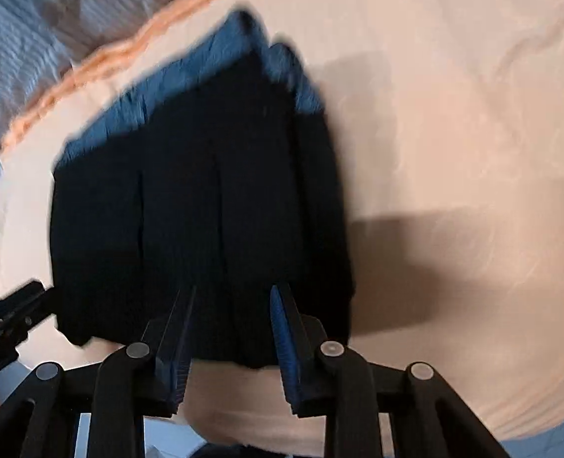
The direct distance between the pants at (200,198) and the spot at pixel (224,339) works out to 0.079 metres.
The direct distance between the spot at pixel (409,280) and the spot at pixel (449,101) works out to 0.142 metres.
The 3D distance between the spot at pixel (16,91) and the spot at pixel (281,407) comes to 0.602 metres.
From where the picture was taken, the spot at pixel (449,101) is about 0.203 metres away.
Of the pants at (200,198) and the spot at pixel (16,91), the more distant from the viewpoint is the spot at pixel (16,91).
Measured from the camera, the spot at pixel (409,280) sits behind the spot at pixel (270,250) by 0.057 metres.
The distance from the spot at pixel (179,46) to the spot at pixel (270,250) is 0.313 metres.
